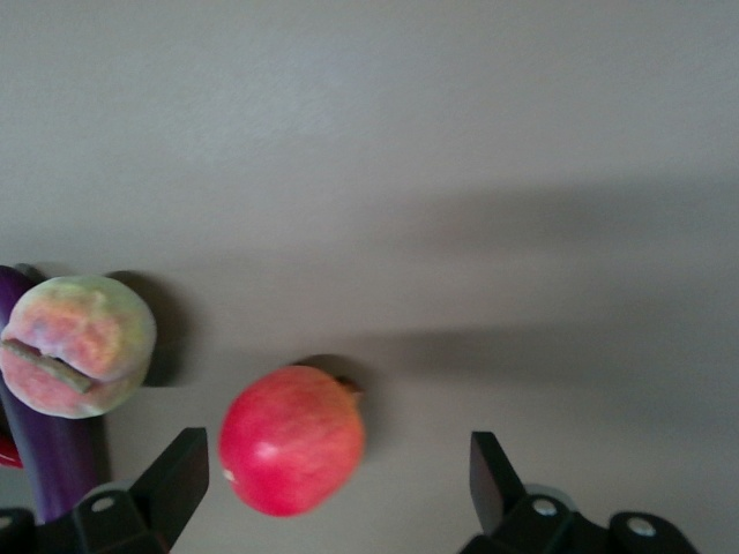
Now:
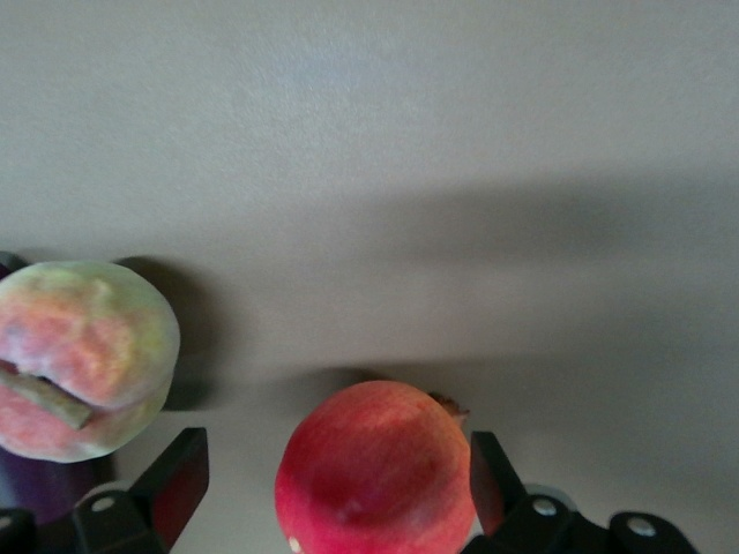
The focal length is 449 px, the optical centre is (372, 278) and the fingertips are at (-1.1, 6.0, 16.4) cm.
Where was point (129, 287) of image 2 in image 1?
[119, 296]
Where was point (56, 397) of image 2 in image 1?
[67, 372]
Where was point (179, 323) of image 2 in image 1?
[156, 321]
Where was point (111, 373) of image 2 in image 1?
[105, 356]
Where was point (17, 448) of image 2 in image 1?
[39, 407]
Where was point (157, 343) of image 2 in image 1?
[138, 336]
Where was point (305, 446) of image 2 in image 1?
[237, 409]
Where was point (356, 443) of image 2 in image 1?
[269, 406]
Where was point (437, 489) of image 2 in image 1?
[323, 438]
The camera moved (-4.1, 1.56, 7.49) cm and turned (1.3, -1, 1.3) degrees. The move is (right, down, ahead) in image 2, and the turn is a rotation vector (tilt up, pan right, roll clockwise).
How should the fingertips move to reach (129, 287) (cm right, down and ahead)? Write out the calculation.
Same point in image 1: (119, 296)
Lens distortion: small
Without the rotation = (119, 296) rotated by (-1.3, 1, -1.3) degrees = (129, 312)
Disparity in y = 312 - 287 = 25 px
Pixels from centre = 312 - 278 = 34 px
Depth = (focal length * move down - pixels from centre * move ahead) / disparity = (449 * 1.56 - 34 * 7.49) / 25 = (700.44 - 254.66) / 25 = 445.78 / 25 = 17.8 cm
Right of the camera = (x - centre x) * depth / focal length = (129 - 372) * 17.8 / 449 = -9.6 cm
Down from the camera = (y - centre y) * depth / focal length = (287 - 278) * 17.8 / 449 = 0.4 cm
From the fingertips = (right, down, depth) - fingertips = (-9.6, 0.4, 17.8) - (-1.1, 6.0, 16.4) = (-8.5, -5.6, 1.4) cm
If I closed now, would that point be between the fingertips? no
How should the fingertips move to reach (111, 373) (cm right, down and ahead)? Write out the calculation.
Same point in image 1: (105, 356)
Lens distortion: small
Without the rotation = (105, 356) rotated by (-1.3, 1, -1.3) degrees = (116, 372)
Disparity in x = 116 - 111 = 5 px, too small to triangulate
Depth by eye ~ 16.9 cm
Right of the camera ~ -10.0 cm
Down from the camera ~ 3.6 cm
From the fingertips = (right, down, depth) - fingertips = (-10.0, 3.6, 16.9) - (-1.1, 6.0, 16.4) = (-8.9, -2.4, 0.5) cm
If I closed now, would that point be between the fingertips? no
